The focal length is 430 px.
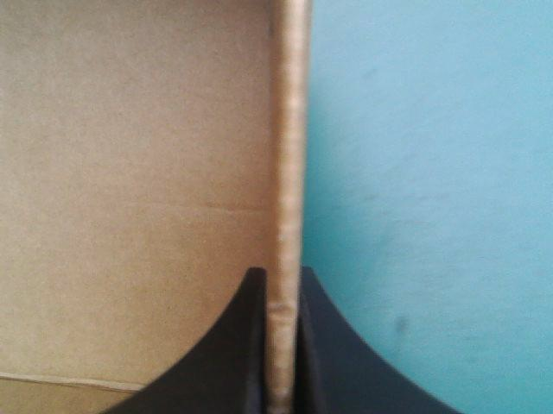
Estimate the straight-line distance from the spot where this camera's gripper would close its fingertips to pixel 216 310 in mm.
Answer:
68

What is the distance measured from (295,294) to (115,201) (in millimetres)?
105

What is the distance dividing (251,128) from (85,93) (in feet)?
0.220

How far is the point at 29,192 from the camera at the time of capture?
7.00 inches

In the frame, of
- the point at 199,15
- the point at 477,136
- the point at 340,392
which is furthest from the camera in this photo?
the point at 477,136

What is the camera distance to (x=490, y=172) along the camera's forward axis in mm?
252

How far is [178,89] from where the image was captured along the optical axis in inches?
6.54

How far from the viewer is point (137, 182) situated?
174 mm

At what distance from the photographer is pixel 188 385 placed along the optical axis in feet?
0.217

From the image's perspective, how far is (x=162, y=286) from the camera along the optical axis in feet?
0.593

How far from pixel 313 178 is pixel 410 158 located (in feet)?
0.195

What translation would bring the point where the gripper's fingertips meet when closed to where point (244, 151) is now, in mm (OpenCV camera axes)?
(-14, -46, 47)

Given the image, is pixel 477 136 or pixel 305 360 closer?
pixel 305 360

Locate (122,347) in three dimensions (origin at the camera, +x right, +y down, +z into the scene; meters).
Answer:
(-0.066, 0.069, 0.186)

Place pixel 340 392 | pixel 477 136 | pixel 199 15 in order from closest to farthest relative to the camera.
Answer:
pixel 340 392 < pixel 199 15 < pixel 477 136

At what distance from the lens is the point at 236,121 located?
16.7 centimetres

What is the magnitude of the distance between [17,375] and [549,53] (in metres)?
0.319

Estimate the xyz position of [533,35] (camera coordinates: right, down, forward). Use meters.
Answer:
(0.146, -0.086, 0.244)

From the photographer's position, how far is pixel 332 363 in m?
0.074

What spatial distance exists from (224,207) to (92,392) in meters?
0.101

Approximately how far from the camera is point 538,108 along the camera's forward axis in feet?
0.810

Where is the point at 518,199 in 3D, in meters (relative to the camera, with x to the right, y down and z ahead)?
(0.141, 0.007, 0.251)

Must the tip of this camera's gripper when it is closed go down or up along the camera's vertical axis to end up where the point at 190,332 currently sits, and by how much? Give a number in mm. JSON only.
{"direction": "down", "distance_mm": 30}

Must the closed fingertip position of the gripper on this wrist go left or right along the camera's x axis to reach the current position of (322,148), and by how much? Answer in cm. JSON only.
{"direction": "right", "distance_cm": 2.8}

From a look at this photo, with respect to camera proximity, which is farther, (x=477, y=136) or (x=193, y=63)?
(x=477, y=136)
